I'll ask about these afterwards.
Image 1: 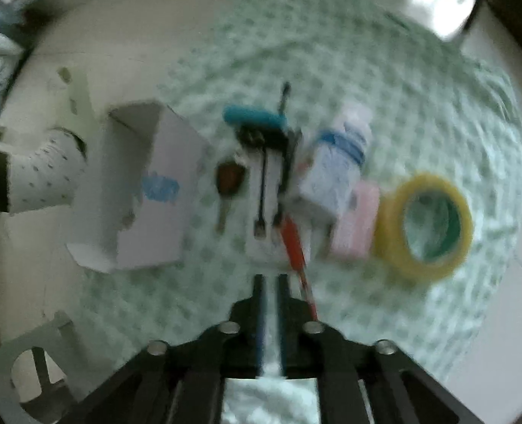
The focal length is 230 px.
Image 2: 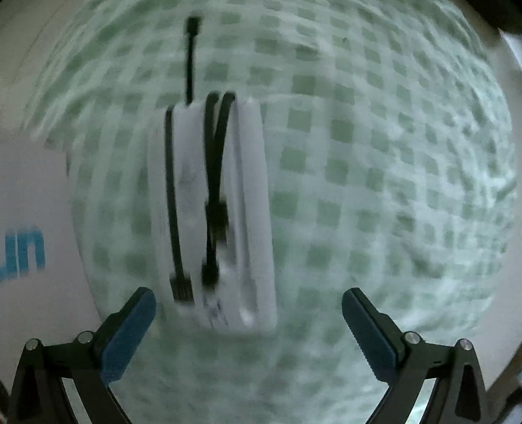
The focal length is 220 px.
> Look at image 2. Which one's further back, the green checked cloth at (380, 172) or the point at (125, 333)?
the green checked cloth at (380, 172)
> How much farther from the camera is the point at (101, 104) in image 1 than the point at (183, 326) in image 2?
21.8 centimetres
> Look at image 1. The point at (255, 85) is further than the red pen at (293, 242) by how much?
about 4.0 centimetres
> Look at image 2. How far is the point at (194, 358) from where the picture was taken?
about 11.5 centimetres
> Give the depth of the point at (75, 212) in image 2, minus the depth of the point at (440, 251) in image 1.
-11.3 centimetres
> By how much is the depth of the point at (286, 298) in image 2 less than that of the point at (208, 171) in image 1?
16.3 centimetres
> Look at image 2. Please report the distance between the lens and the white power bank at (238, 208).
about 11.5 centimetres
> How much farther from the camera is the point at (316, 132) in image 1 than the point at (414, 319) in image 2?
14.3 centimetres
